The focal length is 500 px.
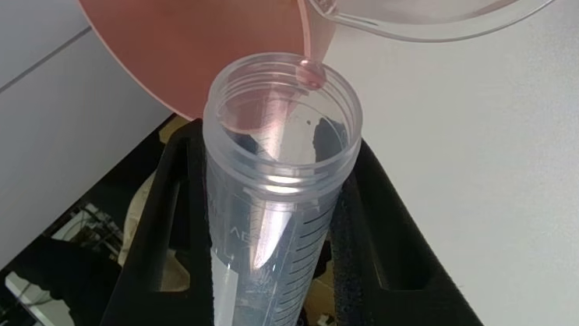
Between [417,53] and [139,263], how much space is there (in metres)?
0.21

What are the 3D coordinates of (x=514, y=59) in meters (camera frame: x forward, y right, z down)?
(0.235, 0.098, -0.046)

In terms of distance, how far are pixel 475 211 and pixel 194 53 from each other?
18.9cm

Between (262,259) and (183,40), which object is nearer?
(262,259)

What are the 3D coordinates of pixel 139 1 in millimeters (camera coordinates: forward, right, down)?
(271, -84, -91)

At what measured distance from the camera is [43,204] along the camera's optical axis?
2.016 ft

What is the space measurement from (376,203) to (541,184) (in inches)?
7.95

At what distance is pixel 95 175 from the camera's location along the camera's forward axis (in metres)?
0.71

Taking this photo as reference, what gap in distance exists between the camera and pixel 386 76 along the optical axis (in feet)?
0.93

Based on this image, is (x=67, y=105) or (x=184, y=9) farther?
(x=67, y=105)

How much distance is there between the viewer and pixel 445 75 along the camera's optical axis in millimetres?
261

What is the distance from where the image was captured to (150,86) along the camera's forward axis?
0.896 feet

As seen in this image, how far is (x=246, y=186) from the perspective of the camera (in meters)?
0.10

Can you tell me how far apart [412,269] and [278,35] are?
0.20 metres

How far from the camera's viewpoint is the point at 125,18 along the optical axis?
27.0 centimetres

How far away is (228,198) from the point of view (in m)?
0.11

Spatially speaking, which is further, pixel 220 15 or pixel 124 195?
pixel 124 195
